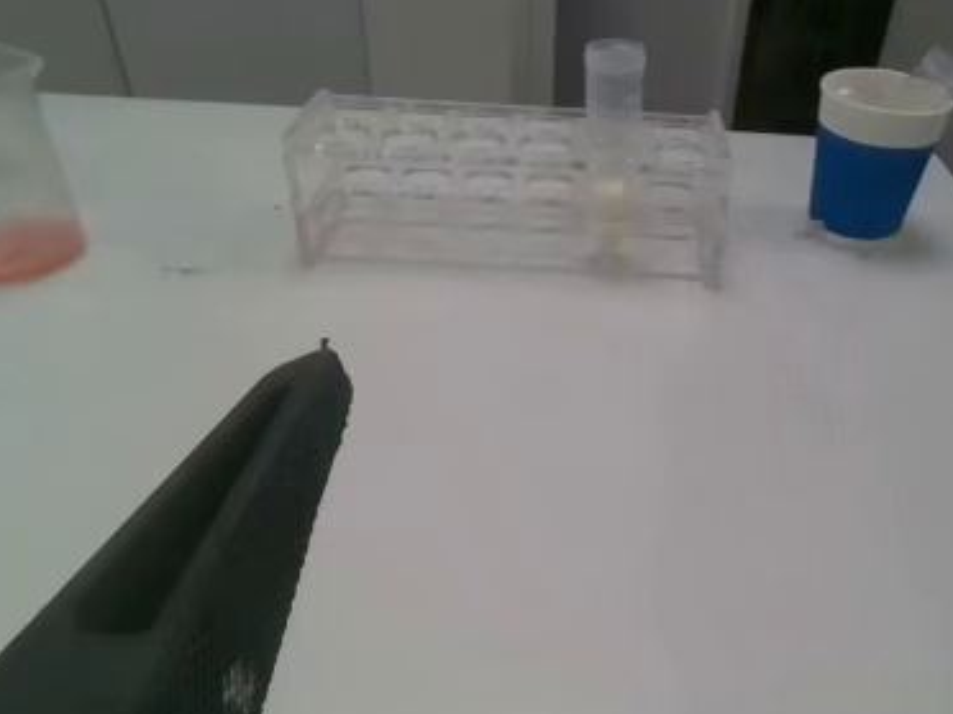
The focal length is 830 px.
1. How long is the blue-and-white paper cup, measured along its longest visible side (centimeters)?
10.2cm
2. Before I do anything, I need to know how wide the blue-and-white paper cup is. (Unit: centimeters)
6.4cm
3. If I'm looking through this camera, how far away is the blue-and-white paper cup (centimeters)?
46.0cm
